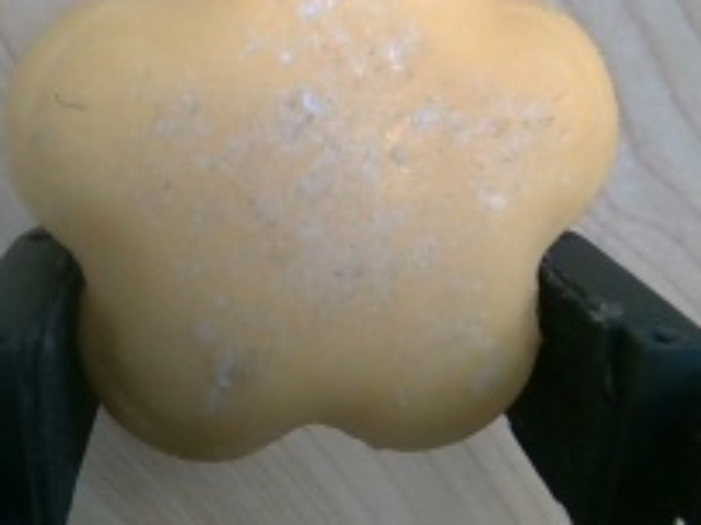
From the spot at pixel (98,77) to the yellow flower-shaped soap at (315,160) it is 0.8 inches.
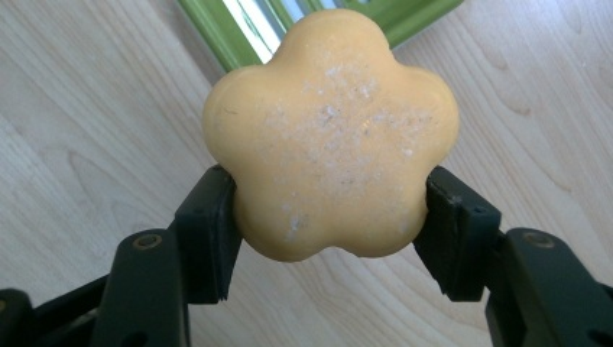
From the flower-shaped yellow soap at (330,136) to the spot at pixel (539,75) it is 7.6 inches.
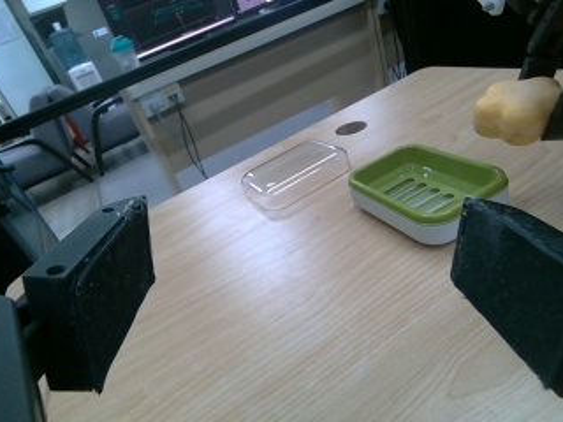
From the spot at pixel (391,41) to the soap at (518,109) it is 61.1 inches.
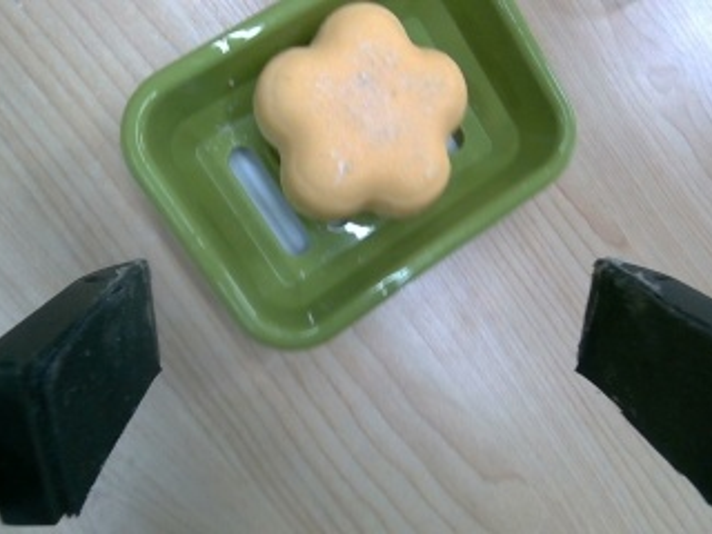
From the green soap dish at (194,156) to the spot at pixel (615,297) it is 4.7 inches.
